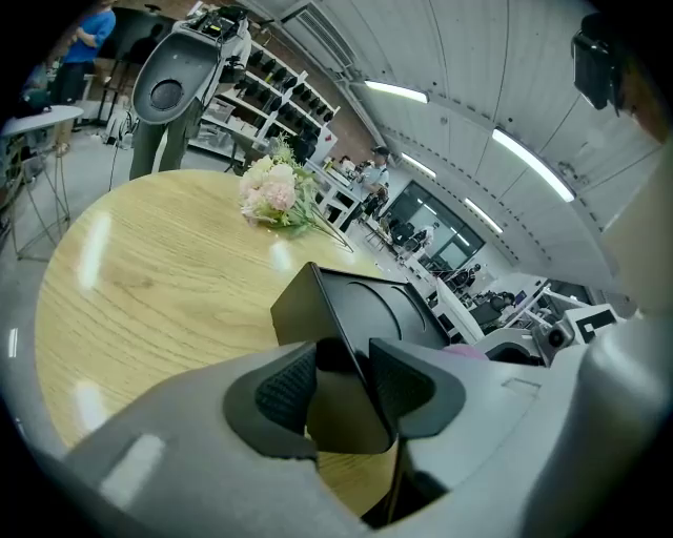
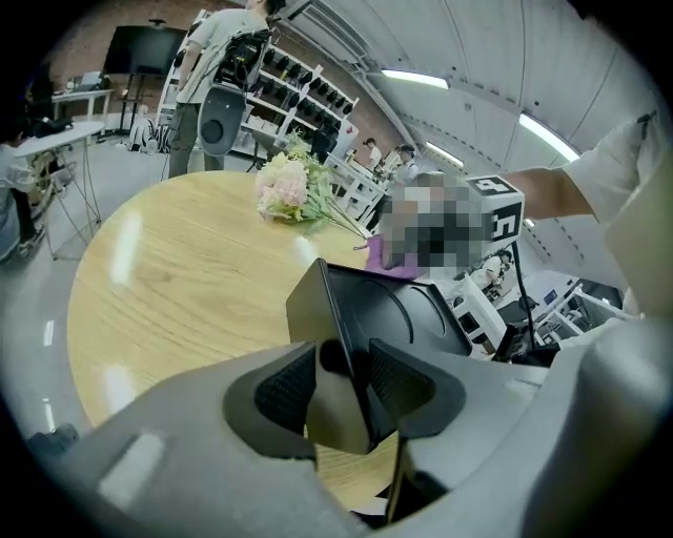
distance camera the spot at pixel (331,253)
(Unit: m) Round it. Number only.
0.3
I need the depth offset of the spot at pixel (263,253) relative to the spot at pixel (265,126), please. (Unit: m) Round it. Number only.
-1.8
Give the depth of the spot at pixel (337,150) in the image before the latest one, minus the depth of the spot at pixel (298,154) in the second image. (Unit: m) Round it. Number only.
3.6
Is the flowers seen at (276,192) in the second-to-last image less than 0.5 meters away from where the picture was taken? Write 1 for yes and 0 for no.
1
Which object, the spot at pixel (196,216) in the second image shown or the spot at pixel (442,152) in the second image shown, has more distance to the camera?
spot at pixel (442,152) in the second image shown
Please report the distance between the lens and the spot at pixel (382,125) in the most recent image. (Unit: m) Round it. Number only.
3.5
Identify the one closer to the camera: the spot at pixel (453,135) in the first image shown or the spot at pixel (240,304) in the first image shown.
spot at pixel (240,304) in the first image shown
